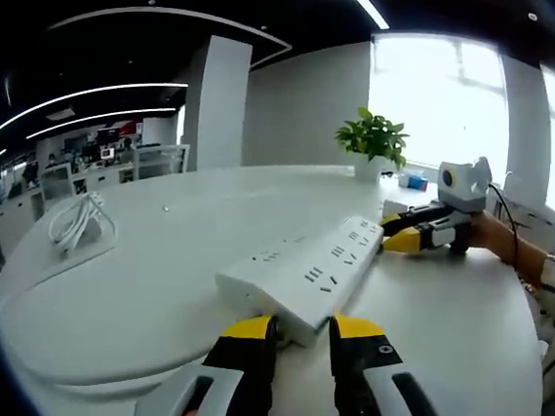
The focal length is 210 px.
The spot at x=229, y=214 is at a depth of 0.349 meters.
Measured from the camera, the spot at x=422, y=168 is 1.761 meters away.
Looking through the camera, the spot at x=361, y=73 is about 2.053 meters away.
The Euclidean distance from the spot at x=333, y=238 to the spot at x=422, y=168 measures 2.202 meters.
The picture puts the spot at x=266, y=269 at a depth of 0.130 meters.
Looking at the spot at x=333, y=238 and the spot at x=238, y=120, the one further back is the spot at x=238, y=120.
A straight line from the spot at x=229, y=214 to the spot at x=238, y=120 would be 2.910 meters long.
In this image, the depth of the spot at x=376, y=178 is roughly 0.874 meters.
